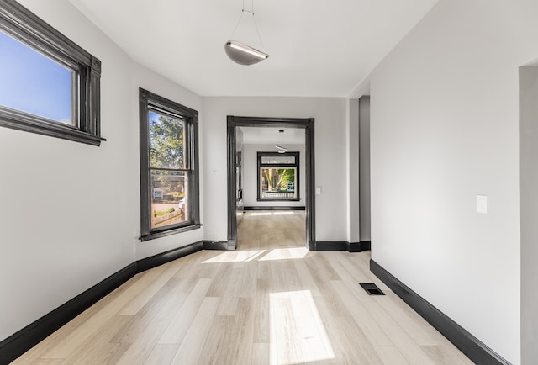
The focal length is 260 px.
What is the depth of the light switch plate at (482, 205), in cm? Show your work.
Opposite edges: (482, 194), (482, 213)
Actual size ≈ 12.0 cm
Apparent size = 213 - 194 = 19 px
Depth = focal length * actual size / apparent size = 260 * 12.0 / 19 = 164.2 cm
